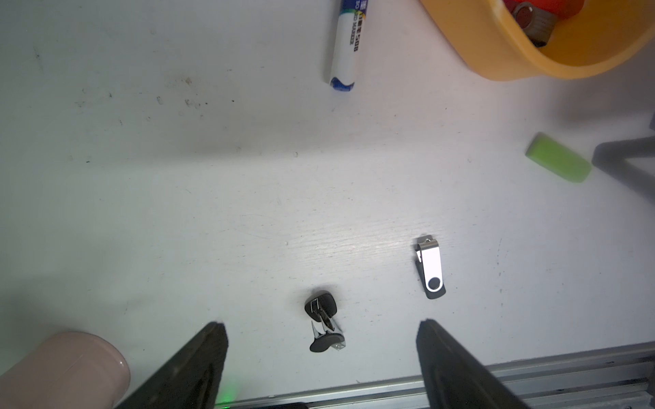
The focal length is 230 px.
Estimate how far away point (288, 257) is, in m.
0.215
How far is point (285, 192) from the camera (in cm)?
20.1
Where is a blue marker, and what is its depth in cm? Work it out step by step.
Pixel: (342, 53)
Opposite edges: (335, 42), (359, 46)
Span in pixels = sqrt((359 - 335)^2 + (46 - 42)^2) = 24 px
True span: about 1.8 cm
Distance from the camera = focal length * true span / span in pixels = 230 * 1.8 / 24 = 17.2 cm
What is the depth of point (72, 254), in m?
0.205
